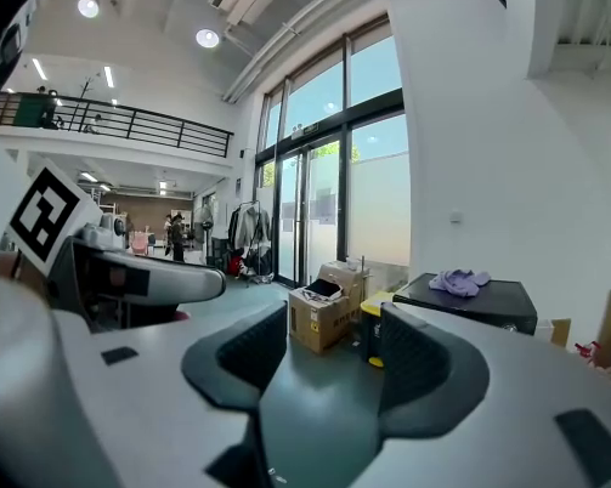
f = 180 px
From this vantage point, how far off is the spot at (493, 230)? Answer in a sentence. Relative to the camera, the spot at (493, 230) sits at a depth of 2.9 ft.
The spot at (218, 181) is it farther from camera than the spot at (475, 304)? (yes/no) Yes
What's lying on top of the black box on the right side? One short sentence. It's a crumpled purple cloth.
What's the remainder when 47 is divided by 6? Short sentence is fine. The remainder is 5.
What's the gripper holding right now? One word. Nothing
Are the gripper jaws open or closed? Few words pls Open, with a gap
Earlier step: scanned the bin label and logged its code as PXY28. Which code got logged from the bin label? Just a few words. Bin code PXY28
